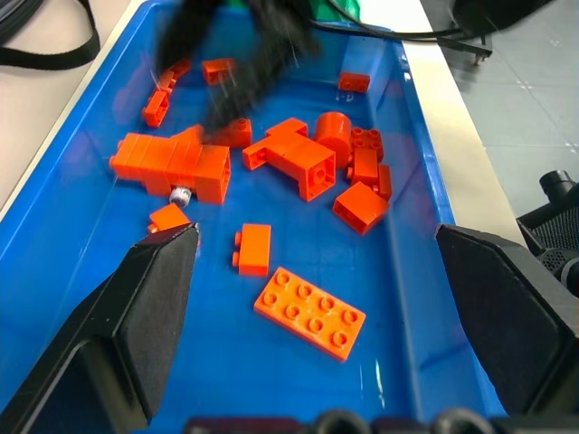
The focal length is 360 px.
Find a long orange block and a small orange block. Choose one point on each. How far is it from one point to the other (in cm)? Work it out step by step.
Long orange block: at (358, 205), depth ≈ 24.5 cm
Small orange block: at (304, 309), depth ≈ 20.2 cm
Offset in the image plane ≈ 7.2 cm
Depth offset = 24.5 - 20.2 = 4.3 cm
Distance = √(offset in the image plane² + depth offset²) = √(7.2² + 4.3²) = 8.4 cm
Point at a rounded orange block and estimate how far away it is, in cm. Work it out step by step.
Pixel: (335, 126)
Opposite edges: (314, 139), (350, 141)
Size in the image = √((350 - 314)² + (141 - 139)²) = 36 px
Real size ≈ 2.7 cm
Depth = focal length · real size / size in the image = 360 · 2.7 / 36 = 27.0 cm
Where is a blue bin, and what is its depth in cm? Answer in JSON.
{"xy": [75, 219], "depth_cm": 20.8}
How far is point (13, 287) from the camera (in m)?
0.163
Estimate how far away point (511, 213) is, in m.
0.287
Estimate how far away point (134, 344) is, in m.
0.063
